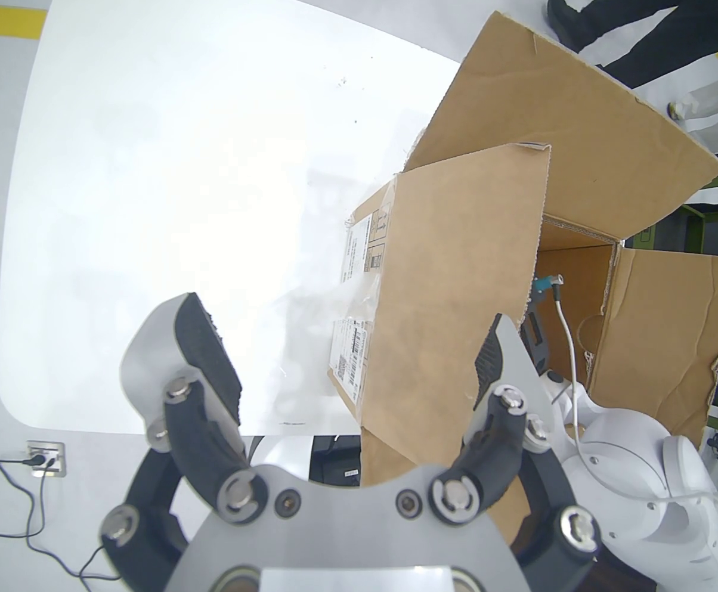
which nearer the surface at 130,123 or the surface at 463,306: the surface at 463,306
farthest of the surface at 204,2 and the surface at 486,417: the surface at 204,2
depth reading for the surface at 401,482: 60 mm
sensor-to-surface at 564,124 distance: 214 mm
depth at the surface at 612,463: 216 mm
